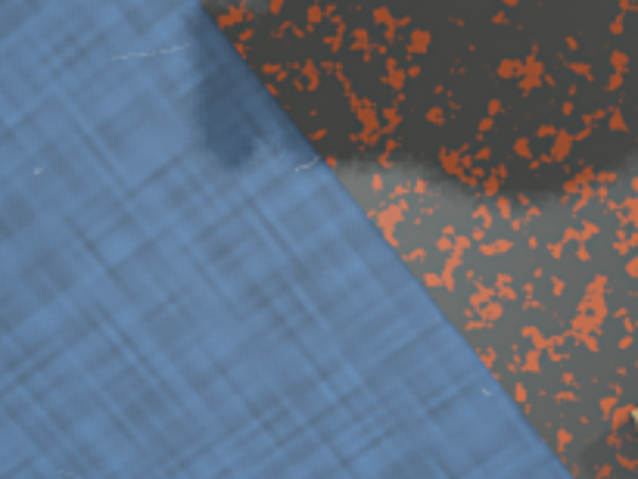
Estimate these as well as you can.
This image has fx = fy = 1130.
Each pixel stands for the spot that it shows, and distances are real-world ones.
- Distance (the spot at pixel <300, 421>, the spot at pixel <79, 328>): 61 millimetres
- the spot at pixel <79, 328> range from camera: 292 millimetres
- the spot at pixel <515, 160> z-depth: 276 millimetres
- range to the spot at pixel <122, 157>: 281 millimetres
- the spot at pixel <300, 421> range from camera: 294 millimetres
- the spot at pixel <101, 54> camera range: 276 millimetres
